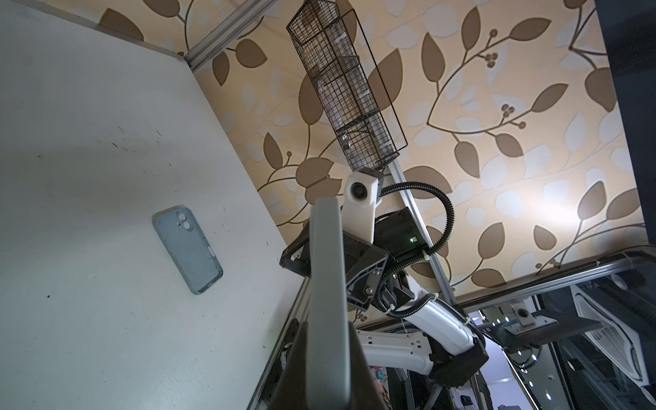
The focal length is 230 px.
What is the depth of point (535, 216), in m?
0.65
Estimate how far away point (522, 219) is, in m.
0.65
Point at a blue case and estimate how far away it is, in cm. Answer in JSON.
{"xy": [176, 225], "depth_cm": 42.5}
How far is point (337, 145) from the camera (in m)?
0.70
